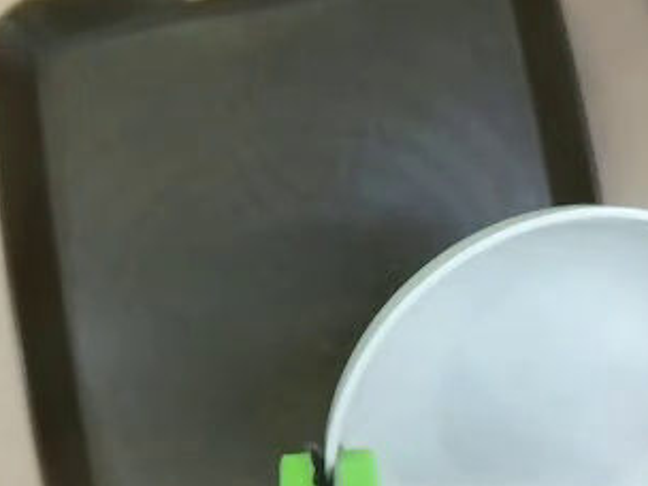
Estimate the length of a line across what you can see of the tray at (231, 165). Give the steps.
True size ≈ 28.6 cm
Edges: (14, 302), (596, 180)
Apparent size = √((596 - 14)² + (302 - 180)²) = 595 px
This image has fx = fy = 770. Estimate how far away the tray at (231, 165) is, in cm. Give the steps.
Distance = focal length · true size / apparent size = 770 · 28.6 / 595 = 37.0 cm
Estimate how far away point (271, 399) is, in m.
0.37
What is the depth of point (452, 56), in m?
0.37
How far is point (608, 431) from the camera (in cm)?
15.9
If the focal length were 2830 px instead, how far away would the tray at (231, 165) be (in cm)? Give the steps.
Distance = focal length · true size / apparent size = 2830 · 28.6 / 595 = 136.0 cm
